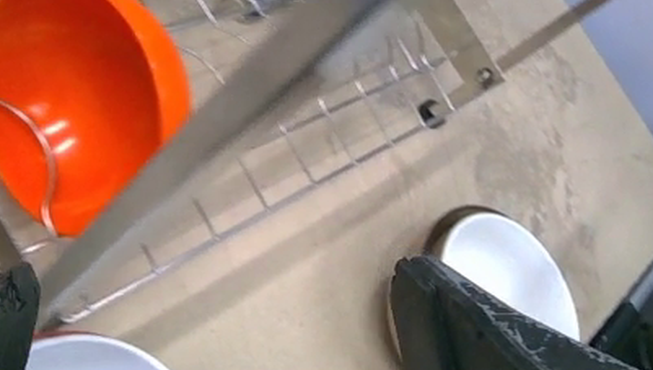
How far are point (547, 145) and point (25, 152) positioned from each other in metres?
0.489

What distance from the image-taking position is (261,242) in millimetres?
427

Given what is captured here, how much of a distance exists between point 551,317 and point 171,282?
0.800ft

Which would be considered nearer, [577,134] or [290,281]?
[290,281]

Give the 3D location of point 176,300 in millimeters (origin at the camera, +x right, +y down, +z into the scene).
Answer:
(-82, 63, 378)

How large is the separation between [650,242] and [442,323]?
2.091 feet

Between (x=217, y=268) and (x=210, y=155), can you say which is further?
(x=217, y=268)

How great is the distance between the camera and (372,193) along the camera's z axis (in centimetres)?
50.0

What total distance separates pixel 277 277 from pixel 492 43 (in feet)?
1.191

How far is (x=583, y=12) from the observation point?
53.9cm

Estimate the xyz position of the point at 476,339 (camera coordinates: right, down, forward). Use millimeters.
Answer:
(23, 24, 112)

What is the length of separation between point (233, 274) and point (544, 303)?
20.6cm

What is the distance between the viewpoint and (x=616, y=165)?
721mm

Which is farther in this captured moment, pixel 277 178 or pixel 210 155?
pixel 277 178

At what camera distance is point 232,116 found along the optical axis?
0.416 feet

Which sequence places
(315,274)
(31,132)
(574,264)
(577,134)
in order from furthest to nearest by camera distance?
(577,134) → (574,264) → (315,274) → (31,132)

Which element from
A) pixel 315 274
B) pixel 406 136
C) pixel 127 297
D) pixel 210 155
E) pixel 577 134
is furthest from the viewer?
pixel 577 134

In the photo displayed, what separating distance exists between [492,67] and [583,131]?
0.770 feet

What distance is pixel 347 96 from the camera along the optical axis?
523 mm

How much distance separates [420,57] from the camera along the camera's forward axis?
1.944 feet

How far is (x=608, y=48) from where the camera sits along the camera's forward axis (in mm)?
824

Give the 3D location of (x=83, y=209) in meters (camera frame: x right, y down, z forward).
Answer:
(-0.110, 0.011, 0.308)

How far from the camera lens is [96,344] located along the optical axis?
0.822 feet
